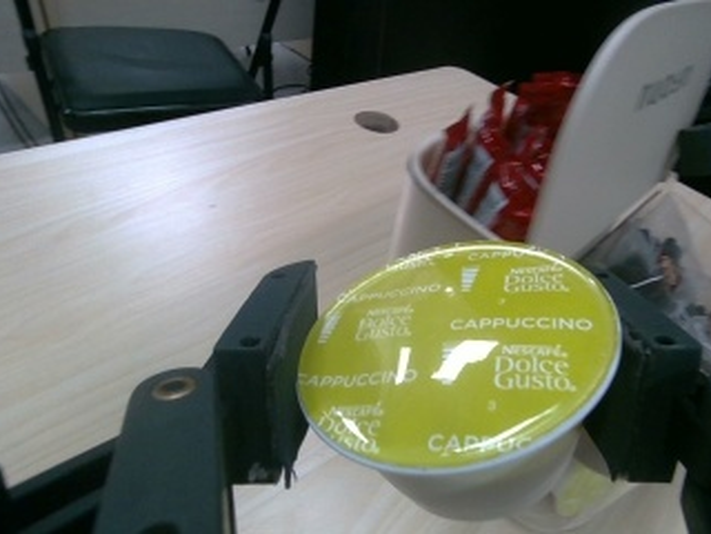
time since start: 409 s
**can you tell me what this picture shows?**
a dark gripper is holding a coffee pod with a shiny yellow-green lid above a light wood table, with a container of red packets behind it.

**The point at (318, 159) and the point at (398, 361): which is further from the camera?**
point at (318, 159)

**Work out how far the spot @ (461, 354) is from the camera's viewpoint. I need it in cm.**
7.5

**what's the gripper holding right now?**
a dolce gusto cappuccino pod

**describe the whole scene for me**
a gripper with two dark jaws has a coffee pod between them, over a pale wooden table. behind it on the right there's a whitish bin with its lid up, full of shiny red packets, and next to that something clear with dark bits inside. a dark folding chair sits past the far edge of the table.

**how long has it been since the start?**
409 s

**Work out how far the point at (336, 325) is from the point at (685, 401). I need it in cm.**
5.7

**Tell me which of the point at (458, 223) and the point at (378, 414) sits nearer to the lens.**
point at (378, 414)

